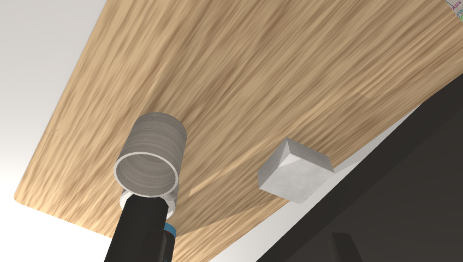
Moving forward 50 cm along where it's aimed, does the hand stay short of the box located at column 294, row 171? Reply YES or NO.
NO.
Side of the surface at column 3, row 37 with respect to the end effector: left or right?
left
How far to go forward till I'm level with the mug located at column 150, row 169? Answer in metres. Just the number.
0.208
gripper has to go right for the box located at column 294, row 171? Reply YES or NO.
YES.
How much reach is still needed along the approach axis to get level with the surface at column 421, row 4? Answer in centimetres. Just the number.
24.6
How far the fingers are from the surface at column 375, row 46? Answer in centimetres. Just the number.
29.2
